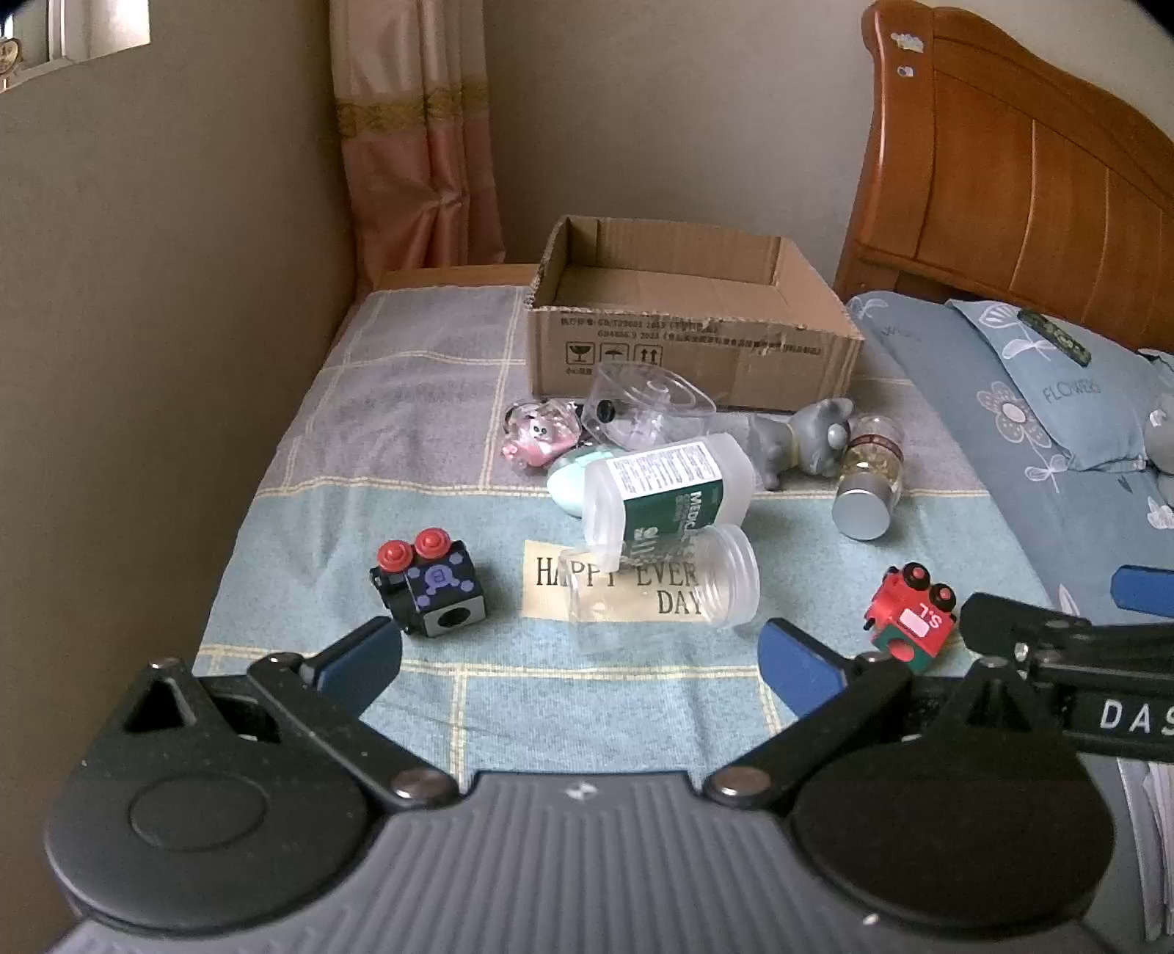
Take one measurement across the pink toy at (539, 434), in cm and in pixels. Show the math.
Actual span ≈ 4.9 cm
Edge pixels: (505, 434), (581, 434)
Apparent span = 581 - 505 = 76 px
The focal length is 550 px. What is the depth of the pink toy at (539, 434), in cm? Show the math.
Distance from the camera = focal length * actual span / apparent span = 550 * 4.9 / 76 = 35.5 cm
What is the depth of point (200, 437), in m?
0.508
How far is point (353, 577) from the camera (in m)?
0.287
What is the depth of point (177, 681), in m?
0.072
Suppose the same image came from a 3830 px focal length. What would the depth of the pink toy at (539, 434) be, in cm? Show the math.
Distance from the camera = focal length * actual span / apparent span = 3830 * 4.9 / 76 = 246.9 cm
